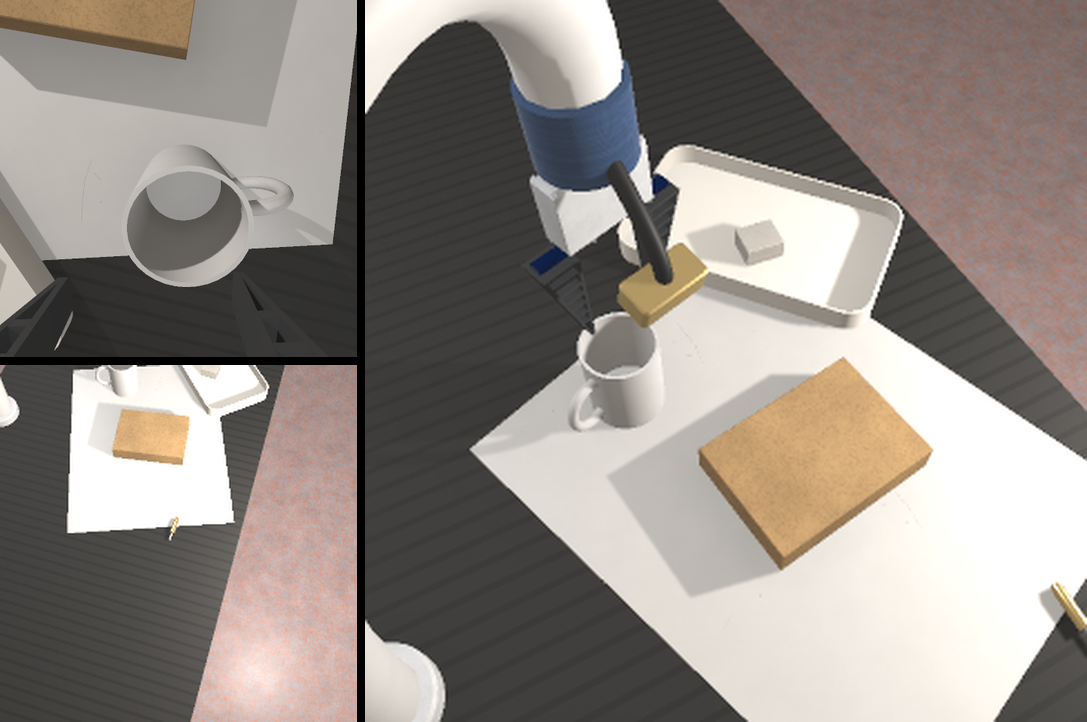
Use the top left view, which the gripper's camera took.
Going straight from the point at <53, 187> to the mug located at <194, 217> covers 13 centimeters.
The point at <110, 144> and the point at <344, 28> sit about 21 centimeters from each other.
Seen from the camera, the point at <130, 177> lies at a depth of 22 centimeters.
The point at <110, 144> sits 21 centimeters from the camera.
The distance between the lens and the point at <351, 332> is 26 centimeters.
